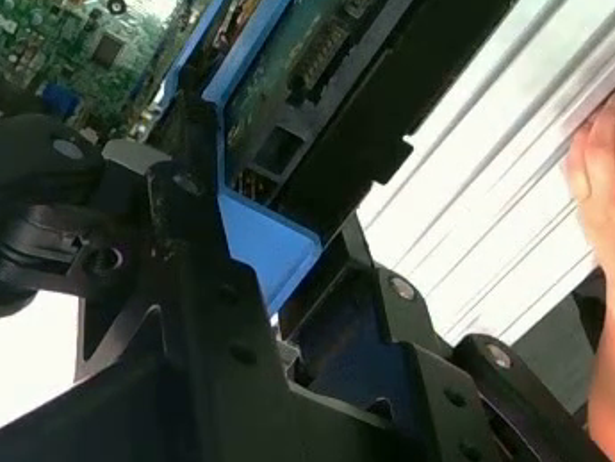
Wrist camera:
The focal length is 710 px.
camera-to-point <314, 168> distance (centimetres): 12.6
depth to point <464, 400> (centimetres): 9.7
depth at point <54, 131> (centimetres): 10.5
which nearer point <460, 266> vs point <8, 295>: point <8, 295>
